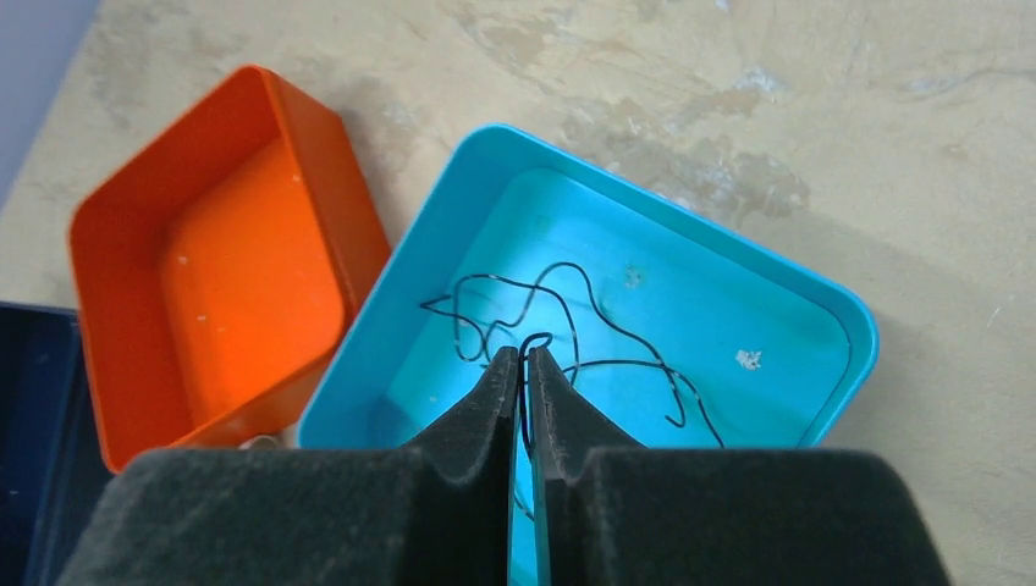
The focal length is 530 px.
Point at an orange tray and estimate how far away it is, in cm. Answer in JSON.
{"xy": [227, 243], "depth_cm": 36.5}
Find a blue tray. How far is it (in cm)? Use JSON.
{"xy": [749, 322], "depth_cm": 23.4}
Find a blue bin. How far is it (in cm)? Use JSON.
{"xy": [55, 475], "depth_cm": 31.3}
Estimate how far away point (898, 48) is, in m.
0.229
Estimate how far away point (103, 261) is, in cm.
35.2
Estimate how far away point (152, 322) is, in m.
0.362
